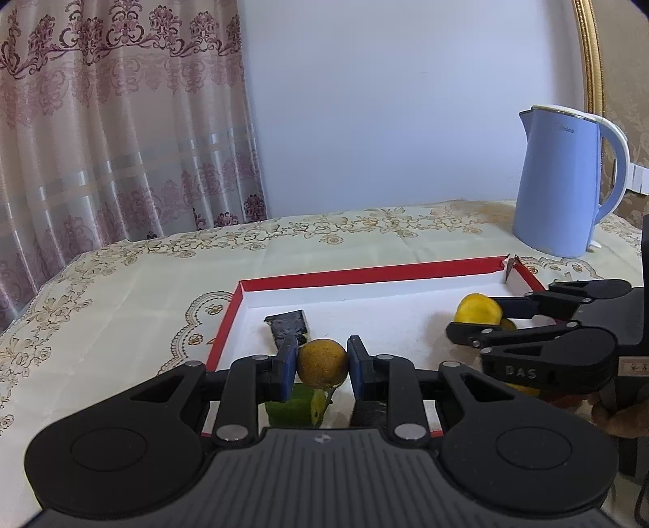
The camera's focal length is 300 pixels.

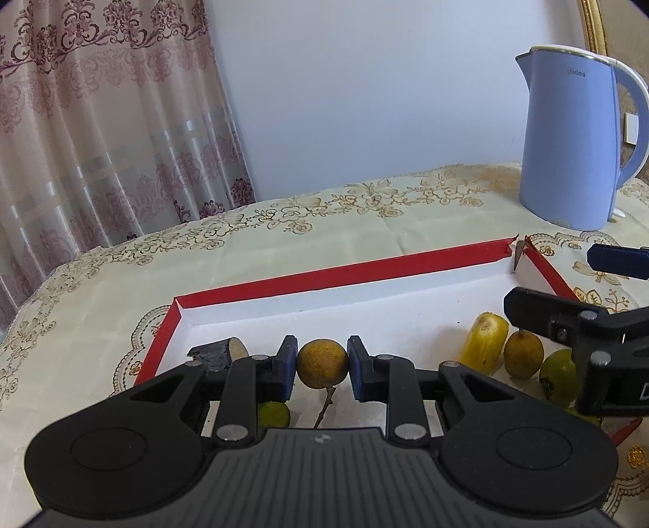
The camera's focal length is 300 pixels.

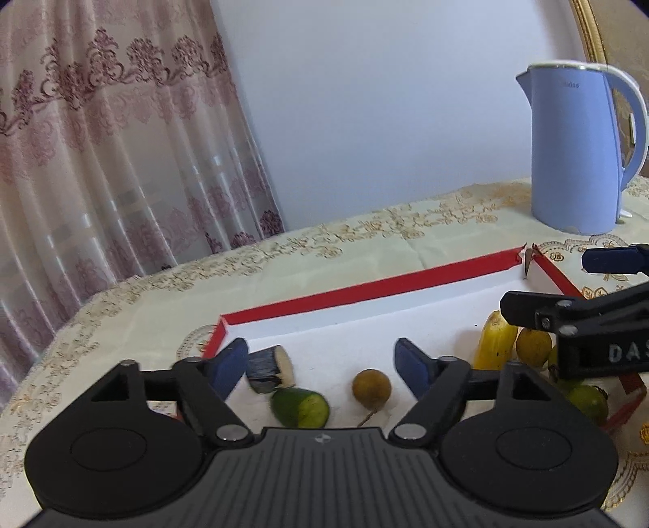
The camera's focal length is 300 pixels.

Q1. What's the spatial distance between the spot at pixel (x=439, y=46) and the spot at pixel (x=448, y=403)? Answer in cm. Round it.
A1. 103

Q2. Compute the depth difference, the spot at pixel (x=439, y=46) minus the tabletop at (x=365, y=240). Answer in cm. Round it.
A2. 27

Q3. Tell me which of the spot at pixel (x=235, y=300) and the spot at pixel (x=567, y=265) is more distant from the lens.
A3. spot at pixel (x=235, y=300)

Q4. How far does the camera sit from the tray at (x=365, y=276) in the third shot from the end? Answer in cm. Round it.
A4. 32

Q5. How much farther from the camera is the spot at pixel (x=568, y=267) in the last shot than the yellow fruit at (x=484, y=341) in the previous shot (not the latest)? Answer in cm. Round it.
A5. 10

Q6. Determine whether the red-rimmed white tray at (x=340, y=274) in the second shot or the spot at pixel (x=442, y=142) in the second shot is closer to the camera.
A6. red-rimmed white tray at (x=340, y=274) in the second shot

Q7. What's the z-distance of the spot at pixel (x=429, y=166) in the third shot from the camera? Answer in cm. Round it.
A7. 97

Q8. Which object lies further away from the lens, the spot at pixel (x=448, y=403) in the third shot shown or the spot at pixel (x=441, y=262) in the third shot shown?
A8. spot at pixel (x=441, y=262) in the third shot shown

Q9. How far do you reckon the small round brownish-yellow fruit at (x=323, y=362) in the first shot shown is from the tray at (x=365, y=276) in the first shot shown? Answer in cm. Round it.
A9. 20

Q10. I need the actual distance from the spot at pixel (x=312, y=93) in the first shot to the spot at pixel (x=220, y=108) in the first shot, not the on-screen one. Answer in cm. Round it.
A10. 36

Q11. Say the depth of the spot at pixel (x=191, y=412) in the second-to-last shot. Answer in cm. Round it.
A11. 7

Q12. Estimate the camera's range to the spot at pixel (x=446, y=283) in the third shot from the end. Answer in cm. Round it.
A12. 32

